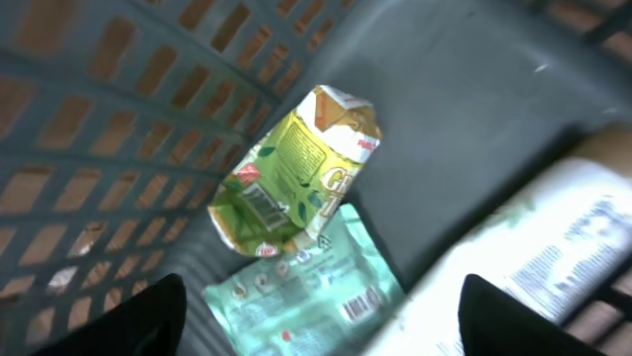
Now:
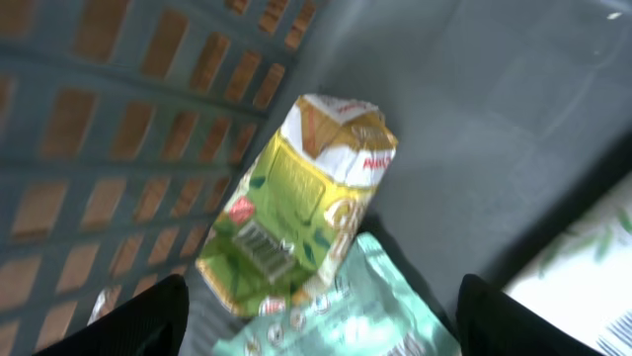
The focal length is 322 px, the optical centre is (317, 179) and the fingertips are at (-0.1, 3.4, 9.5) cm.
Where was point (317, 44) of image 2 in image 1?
[328, 54]
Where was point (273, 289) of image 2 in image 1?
[268, 237]
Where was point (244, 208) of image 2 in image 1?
[250, 172]
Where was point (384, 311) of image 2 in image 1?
[354, 266]
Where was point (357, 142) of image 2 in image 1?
[356, 124]
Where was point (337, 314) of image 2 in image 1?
[316, 266]
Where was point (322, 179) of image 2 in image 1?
[325, 149]
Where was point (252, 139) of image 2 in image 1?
[265, 118]
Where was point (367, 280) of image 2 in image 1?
[344, 240]
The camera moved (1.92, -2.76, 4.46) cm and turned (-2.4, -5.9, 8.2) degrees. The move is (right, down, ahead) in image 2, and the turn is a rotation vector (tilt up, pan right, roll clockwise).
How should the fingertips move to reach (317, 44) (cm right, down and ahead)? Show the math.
Same point in image 1: (328, 54)
Lens distortion: small
Without the rotation = (328, 54) rotated by (2.4, 5.9, -8.2) degrees = (342, 35)
Parallax in x = 342 - 317 = 25 px
Pixels from centre = 342 - 317 = 25 px
Depth = (focal length * move right - pixels from centre * move ahead) / parallax = (322 * 1.92 - 25 * 4.46) / 25 = (618.24 - 111.5) / 25 = 506.74 / 25 = 20.3 cm
Right of the camera = (x - centre x) * depth / focal length = (317 - 317) * 20.3 / 322 = 0.0 cm
Down from the camera = (y - centre y) * depth / focal length = (44 - 179) * 20.3 / 322 = -8.5 cm
Offset = (right, down, depth) - fingertips = (0.0, -8.5, 20.3) - (-0.1, 3.4, 9.5) = (0.1, -11.9, 10.8) cm
Would the fingertips close on that exact spot? no
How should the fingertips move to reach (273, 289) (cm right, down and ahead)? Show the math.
Same point in image 1: (268, 237)
Lens distortion: small
Without the rotation = (268, 237) rotated by (2.4, 5.9, -8.2) degrees = (309, 227)
Parallax in y = 227 - 289 = -62 px
Pixels from centre = 227 - 179 = 48 px
Depth = (focal length * move down - pixels from centre * move ahead) / parallax = (322 * (-2.76) - 48 * 4.46) / (-62) = (-888.72 - 214.08) / (-62) = -1102.8 / (-62) = 17.8 cm
Right of the camera = (x - centre x) * depth / focal length = (273 - 317) * 17.8 / 322 = -2.4 cm
Down from the camera = (y - centre y) * depth / focal length = (289 - 179) * 17.8 / 322 = 6.1 cm
Offset = (right, down, depth) - fingertips = (-2.4, 6.1, 17.8) - (-0.1, 3.4, 9.5) = (-2.3, 2.7, 8.3) cm
Would the fingertips close on that exact spot? no
